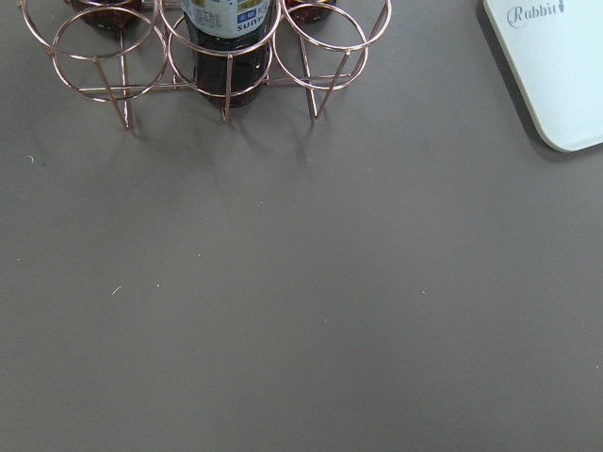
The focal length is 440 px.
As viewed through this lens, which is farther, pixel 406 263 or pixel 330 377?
pixel 406 263

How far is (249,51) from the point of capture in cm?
31.0

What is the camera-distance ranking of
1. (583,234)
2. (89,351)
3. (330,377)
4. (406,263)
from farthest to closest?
(583,234) > (406,263) > (330,377) > (89,351)

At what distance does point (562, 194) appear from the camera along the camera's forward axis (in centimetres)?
47.5

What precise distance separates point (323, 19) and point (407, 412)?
39.9 cm

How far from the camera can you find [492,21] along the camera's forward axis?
1.625 feet

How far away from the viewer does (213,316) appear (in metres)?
0.381

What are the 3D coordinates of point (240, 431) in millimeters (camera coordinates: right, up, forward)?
(-51, -170, 366)

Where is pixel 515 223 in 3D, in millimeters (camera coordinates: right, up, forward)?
(223, 5, 457)

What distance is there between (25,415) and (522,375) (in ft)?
1.433

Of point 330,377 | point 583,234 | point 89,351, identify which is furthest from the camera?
point 583,234

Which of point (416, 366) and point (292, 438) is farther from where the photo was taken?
point (416, 366)

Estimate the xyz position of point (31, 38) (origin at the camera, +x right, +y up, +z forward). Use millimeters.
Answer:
(-249, 175, 401)

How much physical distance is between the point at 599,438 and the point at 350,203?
335 mm

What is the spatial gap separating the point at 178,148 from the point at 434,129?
0.261m

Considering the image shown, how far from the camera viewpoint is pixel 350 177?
432 mm

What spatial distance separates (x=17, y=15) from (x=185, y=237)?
0.260 m

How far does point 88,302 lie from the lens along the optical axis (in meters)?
0.364

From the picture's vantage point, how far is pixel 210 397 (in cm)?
36.7

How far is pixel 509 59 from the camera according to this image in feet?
1.603

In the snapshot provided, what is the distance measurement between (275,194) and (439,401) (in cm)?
24.5

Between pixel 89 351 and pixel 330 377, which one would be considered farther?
pixel 330 377

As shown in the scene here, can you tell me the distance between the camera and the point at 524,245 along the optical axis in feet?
1.488
